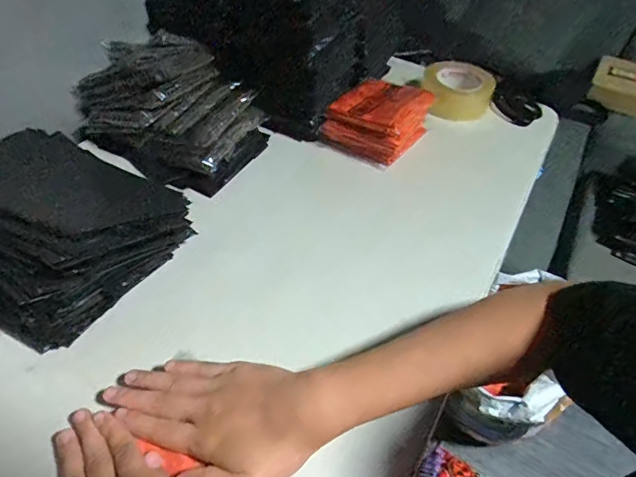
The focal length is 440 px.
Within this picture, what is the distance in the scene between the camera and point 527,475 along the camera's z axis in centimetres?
107.7

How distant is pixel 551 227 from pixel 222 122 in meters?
1.044

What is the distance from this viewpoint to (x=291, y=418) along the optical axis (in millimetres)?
342

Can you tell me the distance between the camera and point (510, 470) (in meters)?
1.084

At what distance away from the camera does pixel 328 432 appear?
0.344 m

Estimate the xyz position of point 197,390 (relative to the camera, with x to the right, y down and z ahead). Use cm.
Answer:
(-10.4, 13.1, 37.9)

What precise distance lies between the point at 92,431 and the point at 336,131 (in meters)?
0.488

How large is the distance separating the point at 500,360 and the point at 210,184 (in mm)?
404

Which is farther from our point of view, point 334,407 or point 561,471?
point 561,471

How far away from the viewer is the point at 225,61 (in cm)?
67.6

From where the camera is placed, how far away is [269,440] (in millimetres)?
340

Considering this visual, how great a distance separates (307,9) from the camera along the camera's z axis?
1.791ft

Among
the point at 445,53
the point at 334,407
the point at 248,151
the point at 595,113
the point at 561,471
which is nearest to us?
the point at 334,407

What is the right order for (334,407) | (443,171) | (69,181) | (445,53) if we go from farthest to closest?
(445,53) > (443,171) > (69,181) > (334,407)

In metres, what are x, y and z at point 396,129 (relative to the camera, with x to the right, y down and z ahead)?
(0.110, -0.153, 0.616)

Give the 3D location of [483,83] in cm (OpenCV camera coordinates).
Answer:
(27.7, -25.9, 73.3)

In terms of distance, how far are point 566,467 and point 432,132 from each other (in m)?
0.893

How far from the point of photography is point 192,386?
1.260 ft

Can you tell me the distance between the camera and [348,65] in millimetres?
680

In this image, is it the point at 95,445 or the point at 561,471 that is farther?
the point at 561,471

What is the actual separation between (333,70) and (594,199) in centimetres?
108.8

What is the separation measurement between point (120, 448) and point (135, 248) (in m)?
0.188
